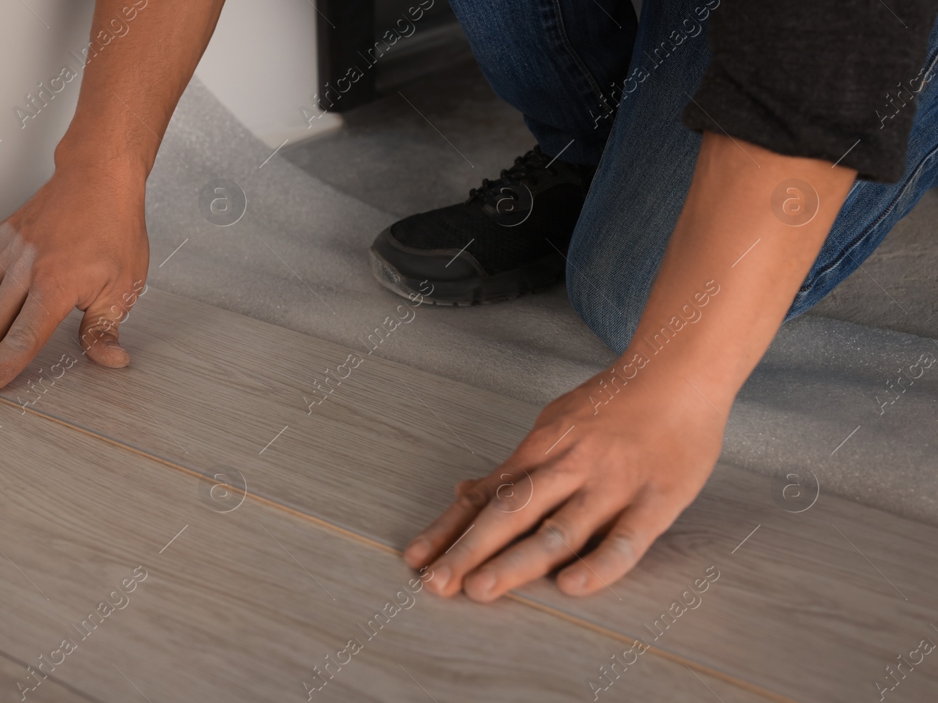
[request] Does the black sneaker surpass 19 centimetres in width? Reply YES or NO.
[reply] NO
